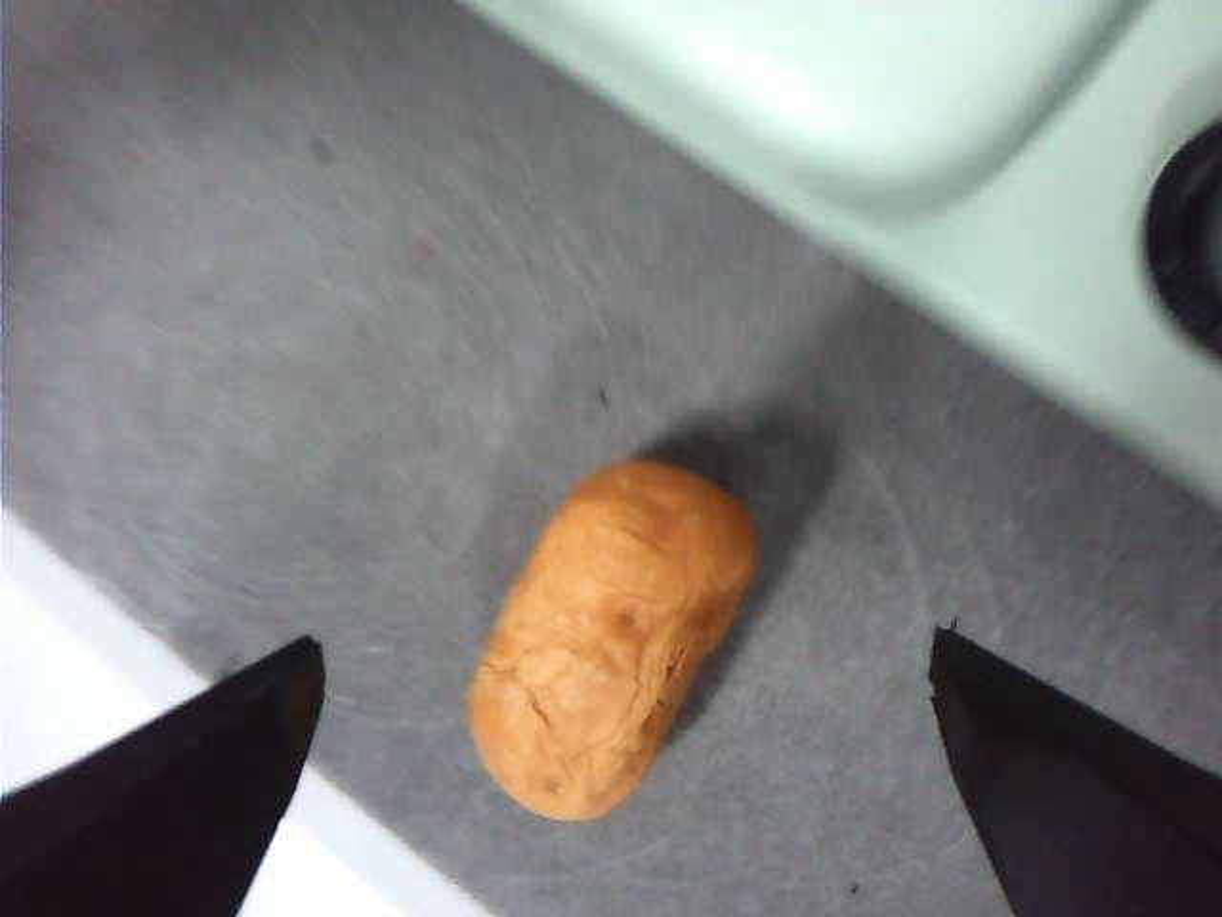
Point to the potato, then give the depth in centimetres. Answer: 611,660, 18.7 centimetres
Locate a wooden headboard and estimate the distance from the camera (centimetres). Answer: No wooden headboard in view, so I can't say.
